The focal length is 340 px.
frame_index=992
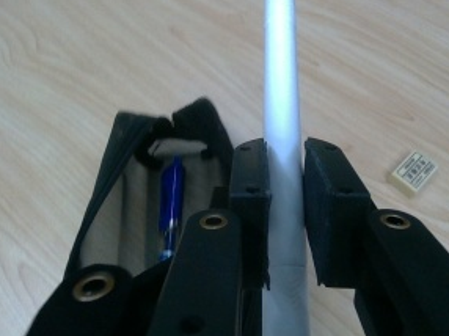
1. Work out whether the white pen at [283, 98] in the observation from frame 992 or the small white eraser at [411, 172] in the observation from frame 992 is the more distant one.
The small white eraser.
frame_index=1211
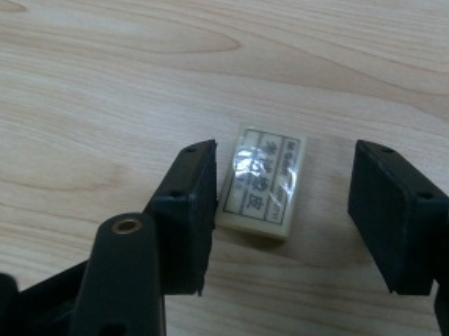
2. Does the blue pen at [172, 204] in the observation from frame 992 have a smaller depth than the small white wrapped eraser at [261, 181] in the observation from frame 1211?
No.
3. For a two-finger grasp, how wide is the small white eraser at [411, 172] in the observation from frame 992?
About 0.022 metres.
